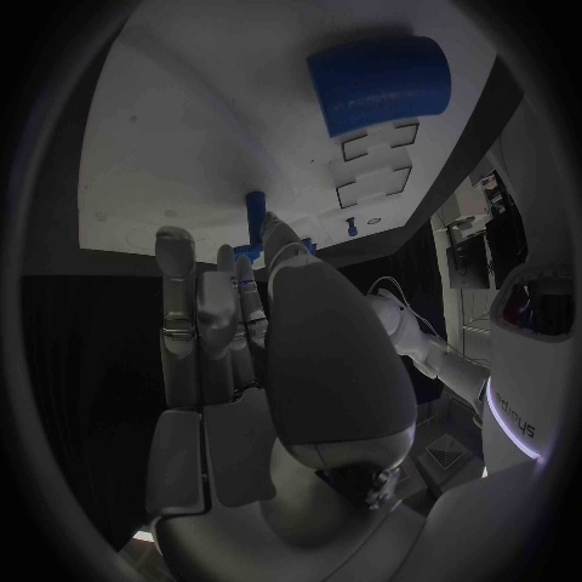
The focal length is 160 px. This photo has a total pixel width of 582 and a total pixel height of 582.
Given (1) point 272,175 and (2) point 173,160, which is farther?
(1) point 272,175

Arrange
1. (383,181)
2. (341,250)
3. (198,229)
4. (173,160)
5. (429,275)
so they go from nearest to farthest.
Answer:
(173,160), (383,181), (198,229), (341,250), (429,275)

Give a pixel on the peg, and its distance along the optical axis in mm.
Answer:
[256, 217], 118 mm

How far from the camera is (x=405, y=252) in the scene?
1.194m

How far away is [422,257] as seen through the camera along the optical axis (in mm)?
1082

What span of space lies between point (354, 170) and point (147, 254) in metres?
0.259

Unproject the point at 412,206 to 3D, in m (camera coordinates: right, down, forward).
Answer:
(0.204, -0.108, 0.203)

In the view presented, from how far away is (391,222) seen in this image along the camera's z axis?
259 millimetres

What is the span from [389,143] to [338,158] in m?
0.042

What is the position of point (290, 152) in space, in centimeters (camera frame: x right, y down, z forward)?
(0.3, -7.9, 10.1)

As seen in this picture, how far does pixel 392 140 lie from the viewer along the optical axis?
7.9 cm

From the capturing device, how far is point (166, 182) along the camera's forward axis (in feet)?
0.257

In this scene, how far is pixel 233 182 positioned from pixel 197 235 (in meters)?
0.089

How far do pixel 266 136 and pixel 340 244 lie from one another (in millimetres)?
305

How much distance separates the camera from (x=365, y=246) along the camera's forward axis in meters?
0.424

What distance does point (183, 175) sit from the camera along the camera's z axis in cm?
8.0

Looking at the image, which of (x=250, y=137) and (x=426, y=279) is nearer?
(x=250, y=137)

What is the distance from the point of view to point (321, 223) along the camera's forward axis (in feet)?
0.718

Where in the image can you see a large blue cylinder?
(378, 84)
